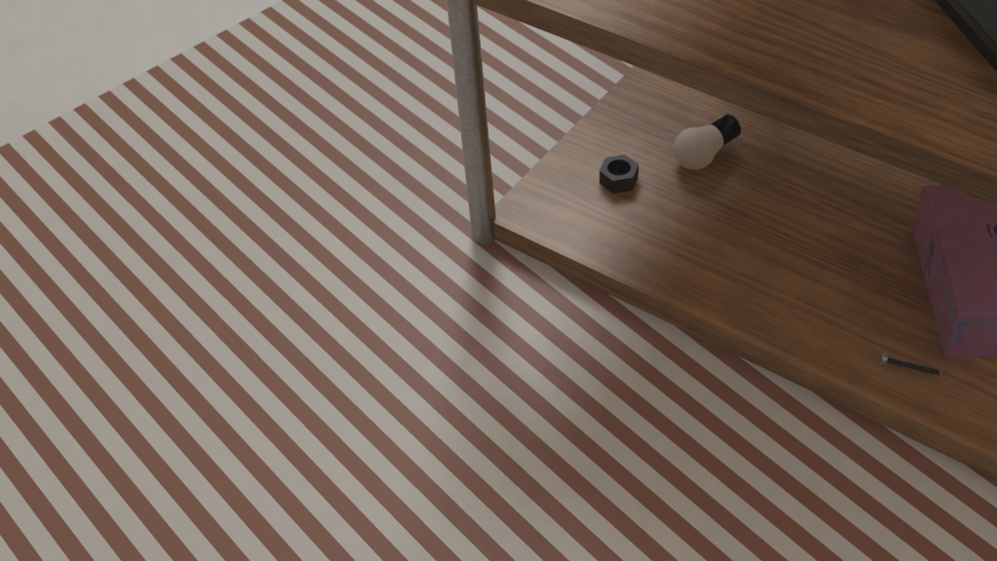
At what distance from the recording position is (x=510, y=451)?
0.534 m

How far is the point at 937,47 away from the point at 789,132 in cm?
17.1

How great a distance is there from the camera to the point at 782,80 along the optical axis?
45.7 centimetres

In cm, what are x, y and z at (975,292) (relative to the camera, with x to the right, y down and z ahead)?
(18.8, 0.5, 52.3)

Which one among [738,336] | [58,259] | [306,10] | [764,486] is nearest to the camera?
[764,486]

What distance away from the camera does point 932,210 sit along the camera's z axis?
0.555m

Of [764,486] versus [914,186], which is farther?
[914,186]

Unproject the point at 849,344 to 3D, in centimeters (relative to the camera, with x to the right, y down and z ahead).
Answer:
(14.4, 2.6, 54.5)

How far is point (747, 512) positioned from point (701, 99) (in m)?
0.230

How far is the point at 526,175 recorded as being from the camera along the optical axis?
2.050ft

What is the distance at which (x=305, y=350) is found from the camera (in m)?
0.577

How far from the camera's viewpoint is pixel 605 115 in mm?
650

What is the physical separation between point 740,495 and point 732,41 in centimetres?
17.3

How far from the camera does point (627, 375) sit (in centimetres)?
55.7

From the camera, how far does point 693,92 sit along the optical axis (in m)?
0.658

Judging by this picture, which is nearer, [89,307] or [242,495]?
[242,495]

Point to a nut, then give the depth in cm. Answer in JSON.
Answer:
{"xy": [618, 167], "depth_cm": 61.9}

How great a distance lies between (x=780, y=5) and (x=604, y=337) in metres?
0.162
